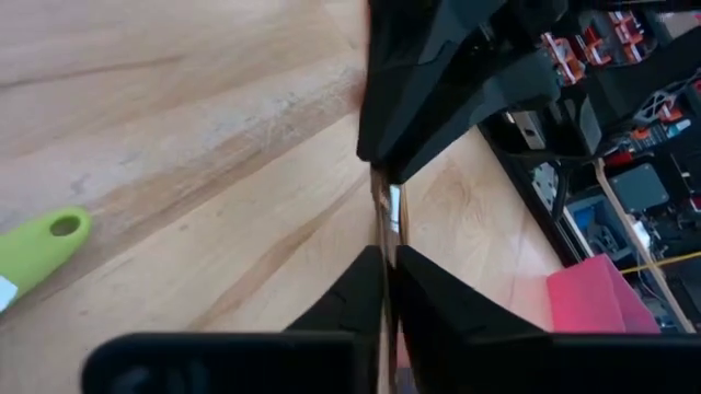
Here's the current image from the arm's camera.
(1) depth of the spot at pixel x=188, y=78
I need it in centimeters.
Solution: 18.4 cm
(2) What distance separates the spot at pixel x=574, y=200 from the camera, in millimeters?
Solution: 2259 mm
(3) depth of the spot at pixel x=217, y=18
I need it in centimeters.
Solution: 21.5 cm
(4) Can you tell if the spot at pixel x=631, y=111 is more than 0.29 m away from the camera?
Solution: Yes
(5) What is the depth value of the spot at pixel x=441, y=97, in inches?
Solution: 5.8 in
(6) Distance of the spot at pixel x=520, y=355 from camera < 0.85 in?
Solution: No
